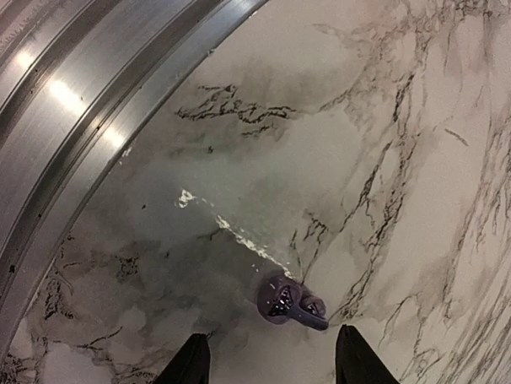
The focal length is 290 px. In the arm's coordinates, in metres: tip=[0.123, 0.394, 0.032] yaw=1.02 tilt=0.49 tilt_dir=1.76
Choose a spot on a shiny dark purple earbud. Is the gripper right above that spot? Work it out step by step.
Shiny dark purple earbud: pixel (283, 300)
Spot straight below the gripper: (249, 323)
Gap right in the image ~ 0.008 m
Gap up in the image ~ 0.016 m
Image right, in the arm's axes = (cos(yaw), sin(yaw)) = (cos(1.02), sin(1.02)) = (0.523, 0.852)
Image up, in the arm's axes = (-sin(yaw), cos(yaw)) = (-0.852, 0.523)
Move = gap right * image right + gap up * image up = 0.008 * (0.523, 0.852) + 0.016 * (-0.852, 0.523) = (-0.009, 0.015) m
Target = tip + move = (0.123, 0.394) + (-0.009, 0.015) = (0.114, 0.409) m
Length of the move = sqrt((-0.009)**2 + 0.015**2) = 0.017 m
Lined up (within 0.02 m)? 0.017 < 0.02, so yes
